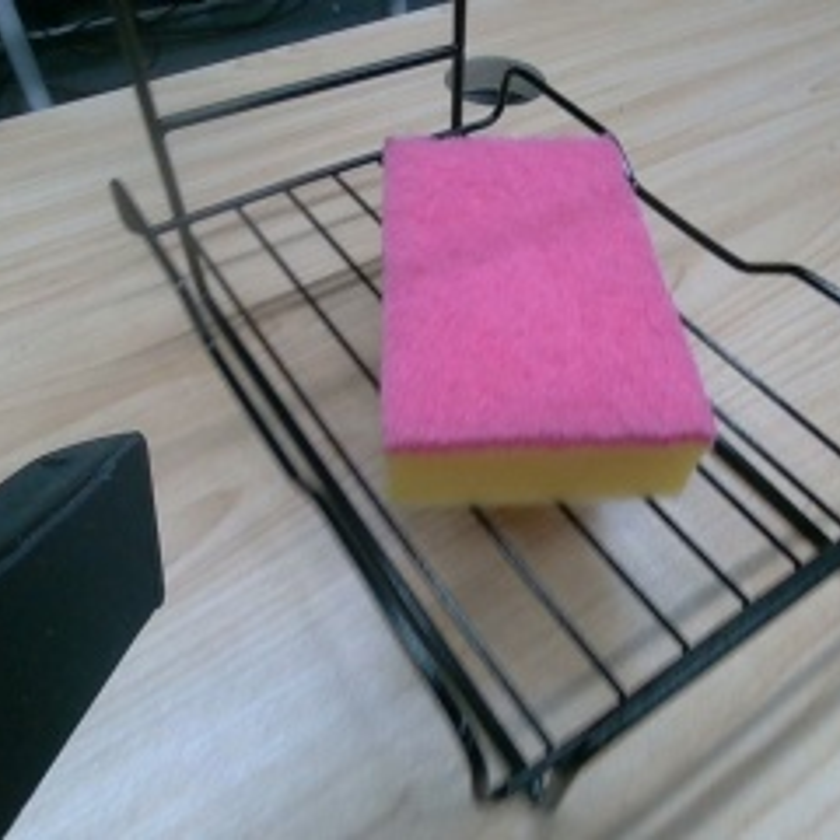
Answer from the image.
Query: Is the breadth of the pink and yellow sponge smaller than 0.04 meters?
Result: No
